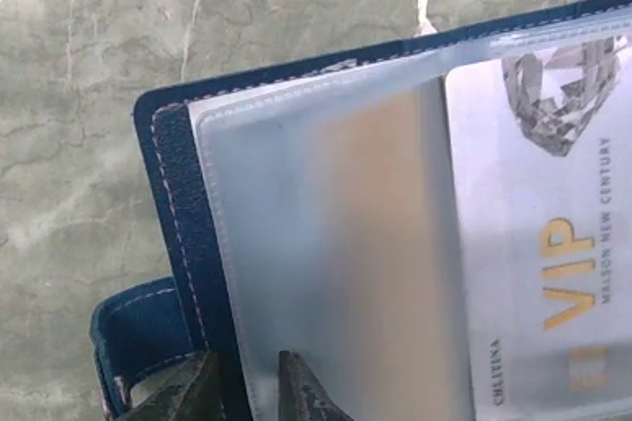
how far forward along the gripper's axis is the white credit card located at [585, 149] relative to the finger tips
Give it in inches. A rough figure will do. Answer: 1in
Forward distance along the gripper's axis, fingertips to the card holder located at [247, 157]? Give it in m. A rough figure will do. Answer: 0.02m
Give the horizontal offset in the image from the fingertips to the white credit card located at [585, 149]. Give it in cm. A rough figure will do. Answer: Right: 7cm
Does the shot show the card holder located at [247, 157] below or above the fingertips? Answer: Above
